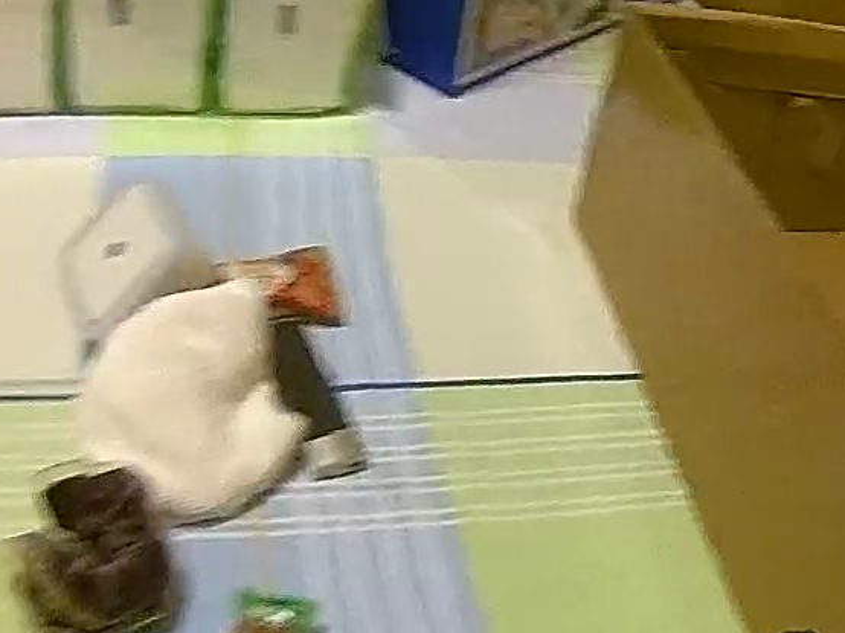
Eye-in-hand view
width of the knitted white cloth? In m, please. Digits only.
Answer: 0.080
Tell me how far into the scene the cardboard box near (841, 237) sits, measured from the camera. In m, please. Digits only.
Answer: 0.632
